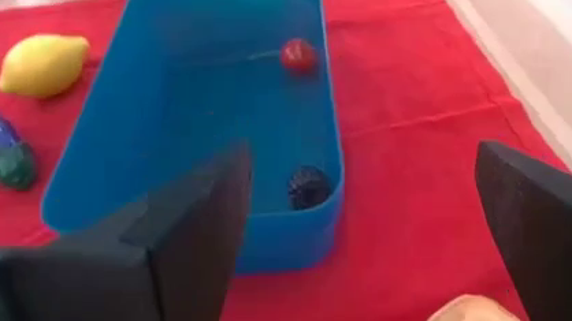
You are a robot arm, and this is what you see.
If a cloth were dragged sideways across the view toward the left, which would be the final one it met, the lemon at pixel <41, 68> or the red round fruit at pixel <297, 52>?
the lemon

From the camera's perspective, should a hand pushing the lemon sideways away from the gripper start on its right or left side?
right

